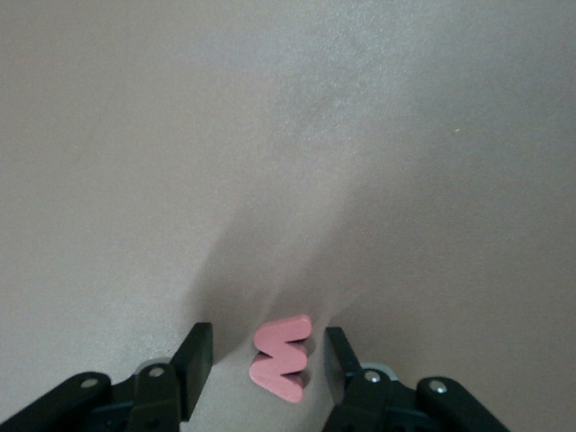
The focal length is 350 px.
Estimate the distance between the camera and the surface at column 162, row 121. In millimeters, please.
Approximately 157 mm.
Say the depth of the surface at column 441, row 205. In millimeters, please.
The depth is 152 mm.
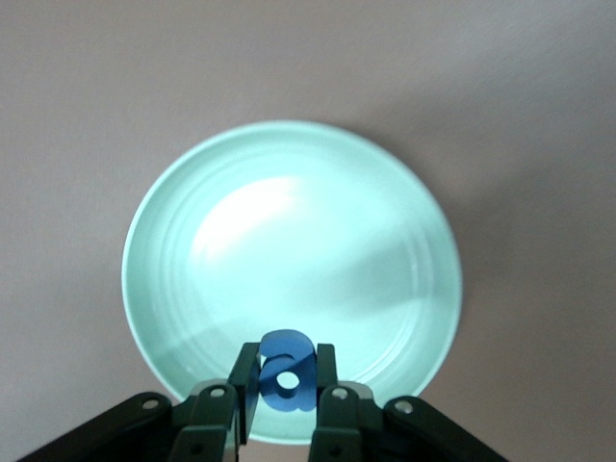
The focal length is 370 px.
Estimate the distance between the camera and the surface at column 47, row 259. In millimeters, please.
Approximately 252 mm.
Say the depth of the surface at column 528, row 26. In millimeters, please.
The depth is 204 mm.
